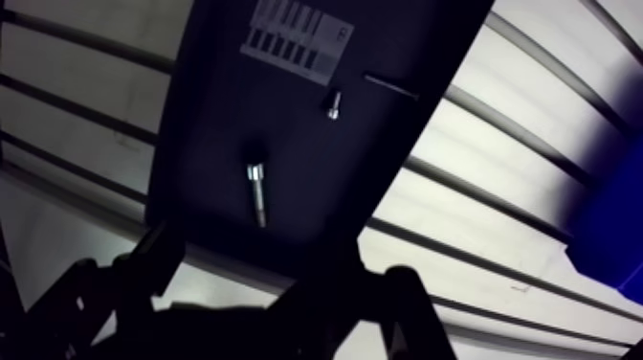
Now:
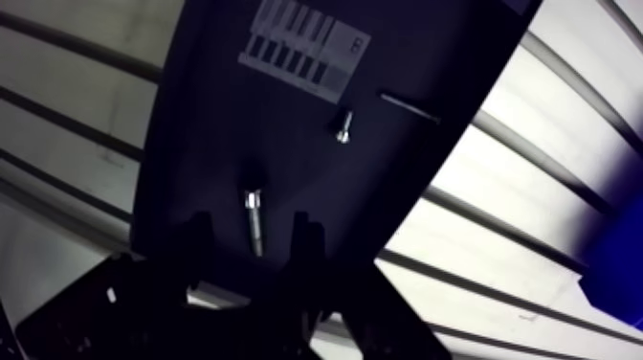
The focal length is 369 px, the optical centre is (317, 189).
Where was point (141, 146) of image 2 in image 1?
[155, 131]
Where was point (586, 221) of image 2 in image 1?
[568, 192]
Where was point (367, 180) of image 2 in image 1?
[357, 153]
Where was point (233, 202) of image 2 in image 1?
[238, 176]
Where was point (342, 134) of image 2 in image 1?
[332, 112]
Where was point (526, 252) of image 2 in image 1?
[512, 222]
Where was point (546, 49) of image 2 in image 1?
[516, 31]
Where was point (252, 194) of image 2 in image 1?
[255, 167]
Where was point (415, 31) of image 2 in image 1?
[393, 19]
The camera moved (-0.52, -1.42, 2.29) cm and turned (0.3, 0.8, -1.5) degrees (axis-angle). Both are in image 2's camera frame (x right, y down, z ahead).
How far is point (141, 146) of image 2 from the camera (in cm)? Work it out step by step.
Match in image 1: (155, 131)
Lens distortion: too large to triangulate
Depth by eye ≈ 18.9 cm
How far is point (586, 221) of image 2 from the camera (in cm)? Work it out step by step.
Match in image 1: (568, 192)
Lens distortion: too large to triangulate
Depth by eye ≈ 20.6 cm
